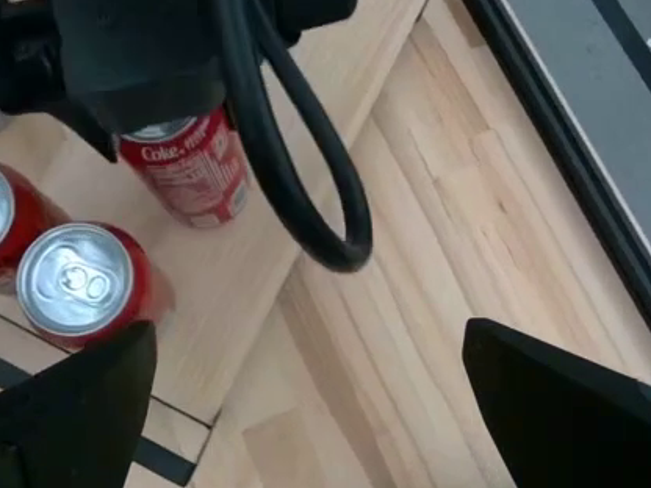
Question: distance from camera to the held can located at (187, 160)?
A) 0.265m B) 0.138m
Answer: A

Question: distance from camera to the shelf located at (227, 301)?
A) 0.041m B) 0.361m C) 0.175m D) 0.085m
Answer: B

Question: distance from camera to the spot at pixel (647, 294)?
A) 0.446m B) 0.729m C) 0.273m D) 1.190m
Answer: A

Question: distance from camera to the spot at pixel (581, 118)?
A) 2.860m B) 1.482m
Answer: B

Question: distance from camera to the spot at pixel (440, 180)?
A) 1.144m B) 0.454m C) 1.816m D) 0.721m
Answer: B

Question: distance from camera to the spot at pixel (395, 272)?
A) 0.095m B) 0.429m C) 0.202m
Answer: B

